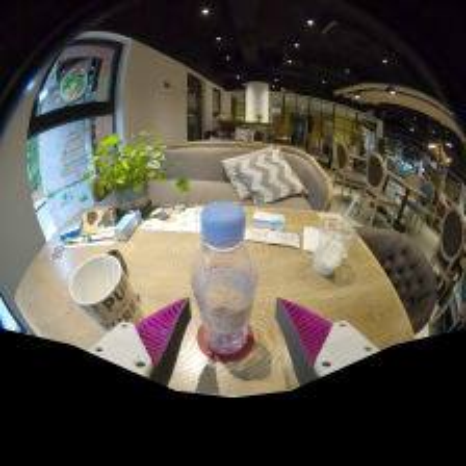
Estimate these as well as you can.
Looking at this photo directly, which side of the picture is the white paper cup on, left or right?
Left

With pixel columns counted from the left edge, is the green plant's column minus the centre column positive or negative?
Negative

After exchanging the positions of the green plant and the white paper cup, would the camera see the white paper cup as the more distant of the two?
Yes

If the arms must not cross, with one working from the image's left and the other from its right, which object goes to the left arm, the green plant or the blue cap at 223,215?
The green plant

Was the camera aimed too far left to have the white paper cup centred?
No

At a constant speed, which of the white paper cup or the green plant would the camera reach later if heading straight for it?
The green plant

